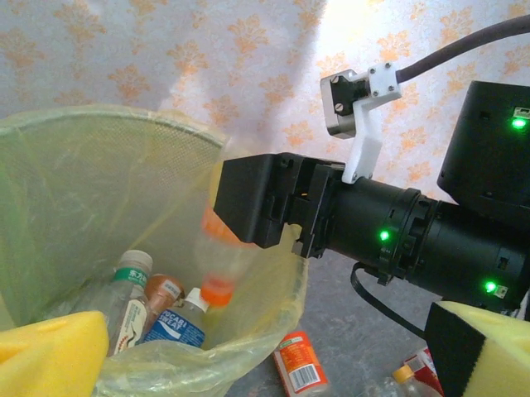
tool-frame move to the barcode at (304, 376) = 2 inches right, 13 inches down, 9 inches forward
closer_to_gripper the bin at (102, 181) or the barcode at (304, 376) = The bin
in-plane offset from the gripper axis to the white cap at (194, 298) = 4 inches left, 9 inches down
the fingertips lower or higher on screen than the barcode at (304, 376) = Higher
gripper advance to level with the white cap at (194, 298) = 10 inches
